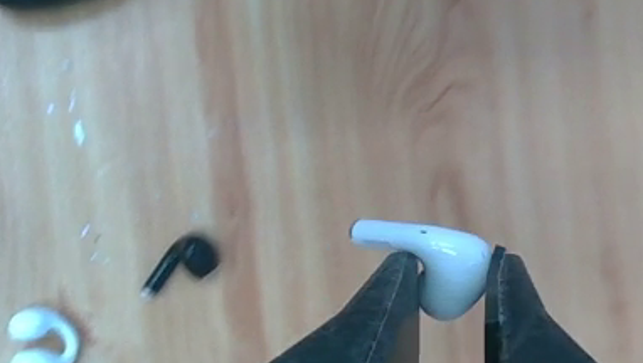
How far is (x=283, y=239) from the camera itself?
0.315 metres

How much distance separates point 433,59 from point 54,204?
16.6cm

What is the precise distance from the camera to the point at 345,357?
0.093m

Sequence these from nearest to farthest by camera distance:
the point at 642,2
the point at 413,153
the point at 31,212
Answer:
the point at 31,212 < the point at 413,153 < the point at 642,2

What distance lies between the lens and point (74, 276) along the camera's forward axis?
30.3 cm

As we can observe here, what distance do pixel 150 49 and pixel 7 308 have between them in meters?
0.113

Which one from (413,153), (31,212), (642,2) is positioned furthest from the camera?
(642,2)

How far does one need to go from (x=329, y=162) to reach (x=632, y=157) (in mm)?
152

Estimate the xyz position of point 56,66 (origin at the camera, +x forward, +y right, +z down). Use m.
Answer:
(0.306, -0.100, -0.045)

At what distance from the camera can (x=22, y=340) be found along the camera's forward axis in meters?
0.291

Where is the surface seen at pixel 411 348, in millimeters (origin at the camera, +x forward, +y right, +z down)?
(127, 16, 30)

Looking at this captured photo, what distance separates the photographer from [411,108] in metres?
0.326

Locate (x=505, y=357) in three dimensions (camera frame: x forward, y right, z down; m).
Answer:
(0.088, 0.023, 0.022)

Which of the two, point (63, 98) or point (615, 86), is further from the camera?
point (615, 86)

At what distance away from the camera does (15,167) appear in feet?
0.991

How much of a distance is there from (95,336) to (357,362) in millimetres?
233

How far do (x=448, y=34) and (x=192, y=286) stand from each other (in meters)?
0.157

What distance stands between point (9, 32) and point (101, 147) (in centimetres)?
5.4

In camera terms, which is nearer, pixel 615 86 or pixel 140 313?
pixel 140 313

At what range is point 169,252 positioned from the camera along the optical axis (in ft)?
0.996

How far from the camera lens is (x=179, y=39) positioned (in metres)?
0.313

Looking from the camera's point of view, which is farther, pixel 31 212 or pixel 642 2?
pixel 642 2

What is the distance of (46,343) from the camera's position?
0.976ft
